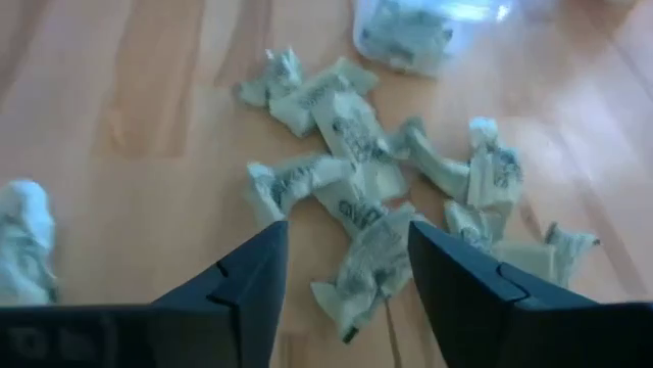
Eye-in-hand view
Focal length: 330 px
Which way and how far, on each of its three axes, should the hand travel to reach the crumpled sachet?
A) 6 mm right; 22 mm down; 16 mm forward
B) 6 mm right; 22 mm up; 16 mm forward
A)
